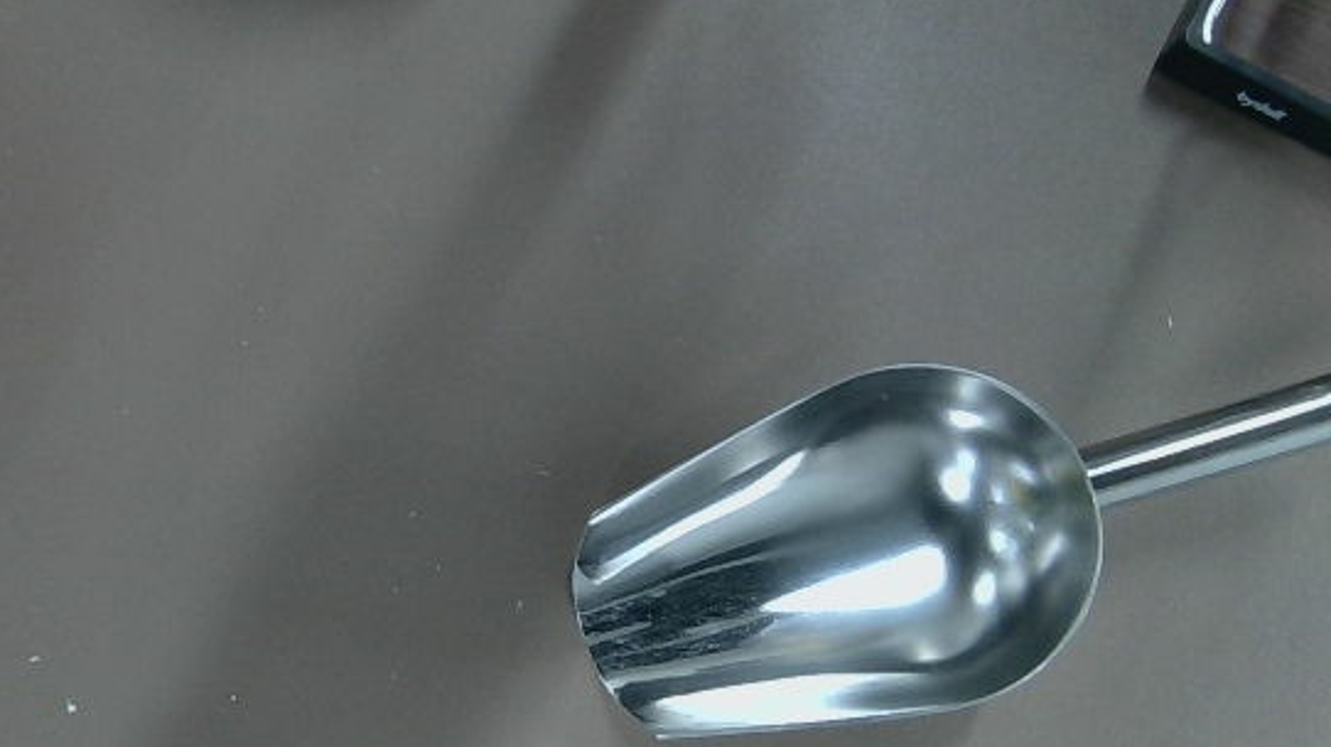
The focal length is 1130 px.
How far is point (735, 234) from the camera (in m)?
0.36
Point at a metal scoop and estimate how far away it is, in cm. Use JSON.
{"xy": [841, 556], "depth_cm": 33.0}
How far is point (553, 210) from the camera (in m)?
0.37
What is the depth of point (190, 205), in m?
0.37
